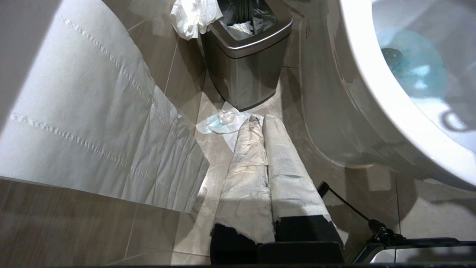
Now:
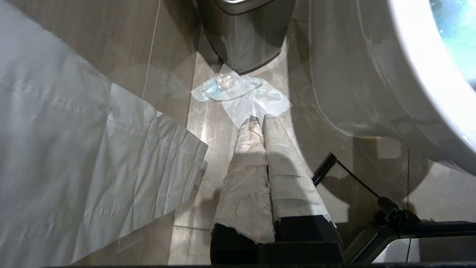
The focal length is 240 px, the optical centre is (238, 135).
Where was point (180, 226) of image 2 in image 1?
[180, 252]
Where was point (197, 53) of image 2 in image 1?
[202, 93]
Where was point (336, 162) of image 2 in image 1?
[329, 190]
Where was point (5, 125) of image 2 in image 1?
[112, 86]
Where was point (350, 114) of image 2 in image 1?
[338, 144]
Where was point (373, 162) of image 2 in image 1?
[364, 190]
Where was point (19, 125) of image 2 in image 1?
[117, 89]
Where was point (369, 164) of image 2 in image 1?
[360, 192]
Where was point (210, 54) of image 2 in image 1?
[214, 93]
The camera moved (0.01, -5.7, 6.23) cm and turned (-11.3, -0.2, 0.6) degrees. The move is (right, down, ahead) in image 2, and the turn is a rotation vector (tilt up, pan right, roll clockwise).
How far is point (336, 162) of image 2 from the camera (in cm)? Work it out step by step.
In image 1: (329, 190)
Lens distortion: small
Without the rotation = (329, 190) rotated by (11.3, 0.2, -0.6) degrees = (328, 141)
Parallax in y = 141 - 162 = -21 px
Pixels from centre = 141 - 135 = 6 px
Depth = (focal length * move down - pixels from centre * move ahead) / parallax = (240 * (-5.7) - 6 * 6.23) / (-21) = (-1368 - 37.38) / (-21) = -1405.38 / (-21) = 66.9 cm
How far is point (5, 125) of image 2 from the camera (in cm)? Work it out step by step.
In image 1: (112, 86)
Lens distortion: small
Without the rotation = (112, 86) rotated by (11.3, 0.2, -0.6) degrees = (104, 36)
Parallax in x = 104 - 5 = 99 px
Pixels from centre = 104 - 238 = -134 px
Depth = (focal length * move right - pixels from centre * move ahead) / parallax = (240 * 0.01 - (-134) * 6.23) / 99 = (2.4 - (-834.82)) / 99 = 837.22 / 99 = 8.5 cm
